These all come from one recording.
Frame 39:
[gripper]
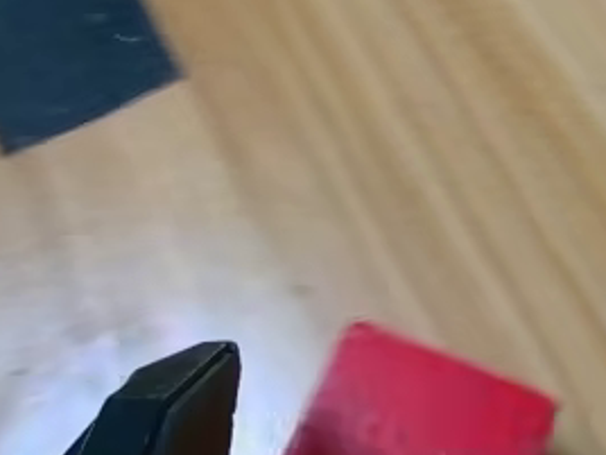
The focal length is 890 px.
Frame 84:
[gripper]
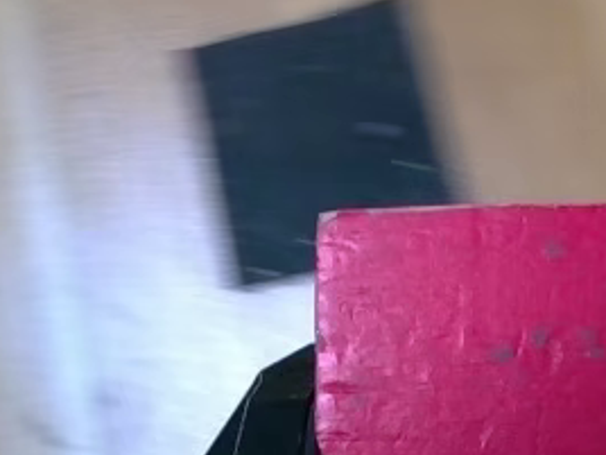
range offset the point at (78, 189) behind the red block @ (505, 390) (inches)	4
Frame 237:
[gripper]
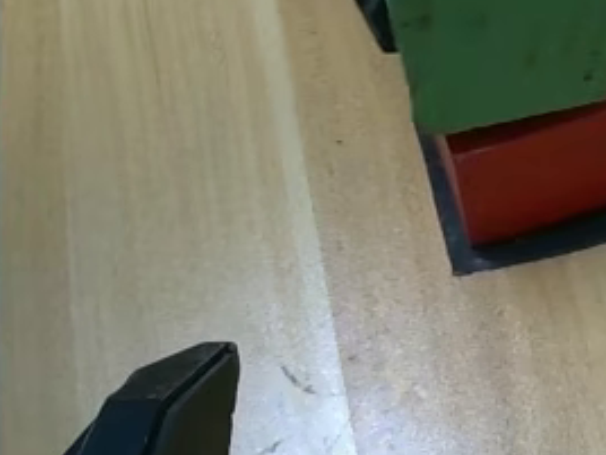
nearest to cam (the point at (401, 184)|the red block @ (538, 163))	red block @ (538, 163)
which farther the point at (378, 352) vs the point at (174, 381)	point at (378, 352)
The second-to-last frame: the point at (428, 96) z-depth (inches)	7
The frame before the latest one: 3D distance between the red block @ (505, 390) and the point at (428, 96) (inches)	4
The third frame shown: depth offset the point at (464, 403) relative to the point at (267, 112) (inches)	-2
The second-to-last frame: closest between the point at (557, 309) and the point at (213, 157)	point at (557, 309)
